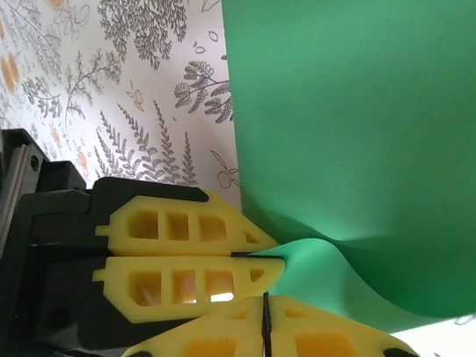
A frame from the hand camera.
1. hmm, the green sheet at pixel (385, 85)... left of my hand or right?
right
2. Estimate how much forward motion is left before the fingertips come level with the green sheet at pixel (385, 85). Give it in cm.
2.2
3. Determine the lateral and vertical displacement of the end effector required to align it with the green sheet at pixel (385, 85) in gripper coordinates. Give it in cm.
right by 3.1, then up by 5.6
